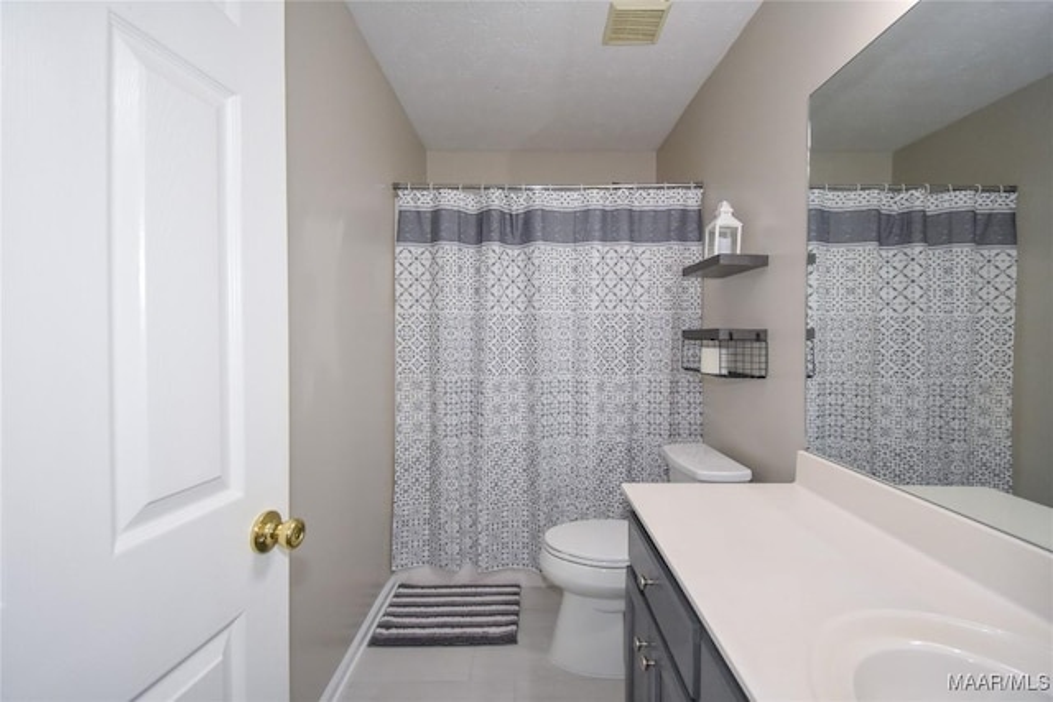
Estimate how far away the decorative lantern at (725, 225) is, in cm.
163.9
